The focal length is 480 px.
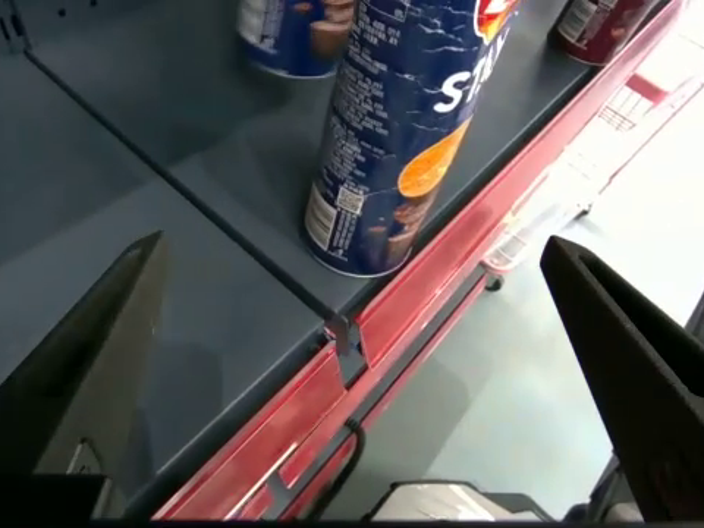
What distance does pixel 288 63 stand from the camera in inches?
11.60

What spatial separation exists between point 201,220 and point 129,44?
173mm

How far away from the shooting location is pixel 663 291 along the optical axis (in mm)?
1528

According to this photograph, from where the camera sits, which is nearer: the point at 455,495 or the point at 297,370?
the point at 297,370

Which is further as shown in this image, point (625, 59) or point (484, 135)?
point (625, 59)

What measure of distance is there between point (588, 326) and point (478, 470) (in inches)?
46.03

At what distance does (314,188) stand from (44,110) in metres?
0.189

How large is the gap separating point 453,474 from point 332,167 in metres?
1.079

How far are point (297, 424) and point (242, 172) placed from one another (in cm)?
15.3

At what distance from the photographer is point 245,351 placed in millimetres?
230

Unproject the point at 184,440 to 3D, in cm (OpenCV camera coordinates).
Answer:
(-7.2, 7.6, 20.1)

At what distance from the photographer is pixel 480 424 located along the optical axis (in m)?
1.216

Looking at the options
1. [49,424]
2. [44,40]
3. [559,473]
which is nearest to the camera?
[49,424]

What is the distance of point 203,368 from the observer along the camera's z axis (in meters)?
0.221

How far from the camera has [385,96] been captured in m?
0.186

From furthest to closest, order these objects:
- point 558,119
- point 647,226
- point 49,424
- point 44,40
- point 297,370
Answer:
point 647,226 > point 558,119 > point 44,40 > point 297,370 > point 49,424

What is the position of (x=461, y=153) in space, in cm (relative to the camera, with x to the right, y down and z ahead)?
(7.6, -7.8, 34.9)

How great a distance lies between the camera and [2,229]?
0.787 ft

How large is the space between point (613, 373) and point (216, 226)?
21.7 centimetres

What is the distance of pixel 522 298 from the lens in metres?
1.480

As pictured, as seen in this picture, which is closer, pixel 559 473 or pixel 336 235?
pixel 336 235

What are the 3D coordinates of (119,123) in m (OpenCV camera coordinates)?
(-0.147, -0.088, 0.298)

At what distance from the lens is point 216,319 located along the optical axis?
23.7 centimetres
